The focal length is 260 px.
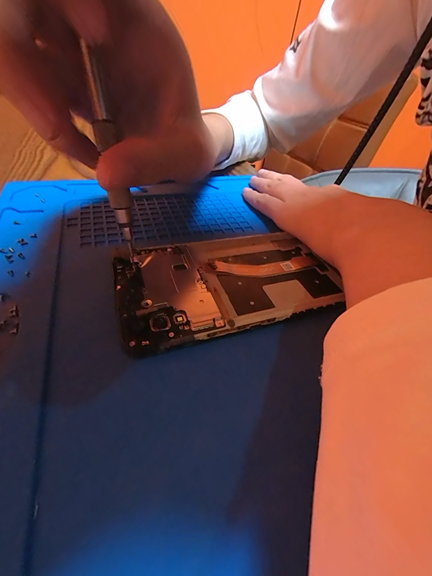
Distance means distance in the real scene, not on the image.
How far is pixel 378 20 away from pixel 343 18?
0.033 meters

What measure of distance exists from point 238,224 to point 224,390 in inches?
5.17

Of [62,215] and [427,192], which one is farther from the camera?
[427,192]

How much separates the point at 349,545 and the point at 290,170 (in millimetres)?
918

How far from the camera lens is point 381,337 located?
7.3 centimetres

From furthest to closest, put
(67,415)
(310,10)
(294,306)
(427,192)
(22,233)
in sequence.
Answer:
(310,10)
(427,192)
(22,233)
(294,306)
(67,415)

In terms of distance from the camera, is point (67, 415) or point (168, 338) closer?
point (67, 415)

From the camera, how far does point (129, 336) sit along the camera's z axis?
0.348 ft

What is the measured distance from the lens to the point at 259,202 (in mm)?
202

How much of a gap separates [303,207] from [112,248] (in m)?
0.128

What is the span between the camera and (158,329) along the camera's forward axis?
0.110m

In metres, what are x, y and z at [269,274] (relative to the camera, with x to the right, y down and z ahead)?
(0.031, -0.008, 0.150)

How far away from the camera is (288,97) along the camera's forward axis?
0.927 ft

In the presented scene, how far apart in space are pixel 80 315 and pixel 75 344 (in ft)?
0.054

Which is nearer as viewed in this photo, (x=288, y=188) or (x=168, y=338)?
(x=168, y=338)

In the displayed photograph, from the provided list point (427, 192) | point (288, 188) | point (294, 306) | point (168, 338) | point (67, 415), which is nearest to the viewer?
point (67, 415)

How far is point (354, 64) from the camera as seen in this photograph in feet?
0.749

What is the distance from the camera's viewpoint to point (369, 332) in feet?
0.254

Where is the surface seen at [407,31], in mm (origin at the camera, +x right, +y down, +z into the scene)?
(147, -197, 196)

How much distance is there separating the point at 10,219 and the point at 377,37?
31.0 cm

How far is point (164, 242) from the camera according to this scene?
17.2 cm

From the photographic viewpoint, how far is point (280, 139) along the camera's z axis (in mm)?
337

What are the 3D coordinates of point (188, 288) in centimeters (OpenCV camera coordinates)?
(-1.4, 0.0, 12.9)
